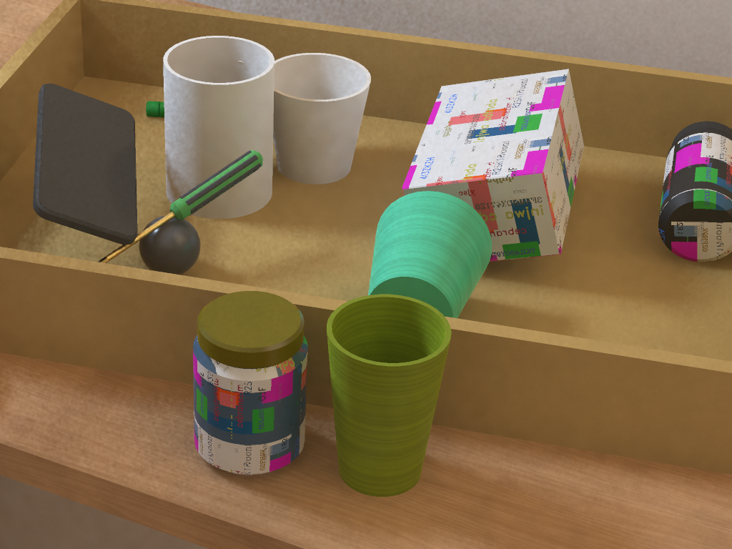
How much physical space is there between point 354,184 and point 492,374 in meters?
0.313

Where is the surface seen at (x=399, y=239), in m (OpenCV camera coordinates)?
(0.022, -0.023, 1.099)

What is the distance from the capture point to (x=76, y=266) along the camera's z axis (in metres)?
1.052

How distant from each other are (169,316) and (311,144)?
26.1 cm

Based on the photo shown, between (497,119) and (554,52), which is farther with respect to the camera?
(554,52)

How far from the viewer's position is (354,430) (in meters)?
0.968

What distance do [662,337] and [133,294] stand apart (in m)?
0.361

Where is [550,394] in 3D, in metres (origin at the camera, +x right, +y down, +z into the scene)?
(0.113, 0.073, 1.024)

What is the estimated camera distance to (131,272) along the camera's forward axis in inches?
41.28

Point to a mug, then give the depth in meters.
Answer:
[219,119], 1.199 meters

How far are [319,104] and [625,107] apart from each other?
0.854 ft

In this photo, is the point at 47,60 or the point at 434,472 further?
the point at 47,60

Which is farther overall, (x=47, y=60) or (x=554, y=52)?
(x=554, y=52)

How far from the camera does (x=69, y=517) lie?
213.6cm

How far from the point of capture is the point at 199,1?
1.659 m

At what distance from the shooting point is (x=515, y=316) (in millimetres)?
1155

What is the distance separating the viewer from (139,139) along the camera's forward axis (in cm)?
134.1

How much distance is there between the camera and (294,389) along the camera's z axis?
0.980 metres
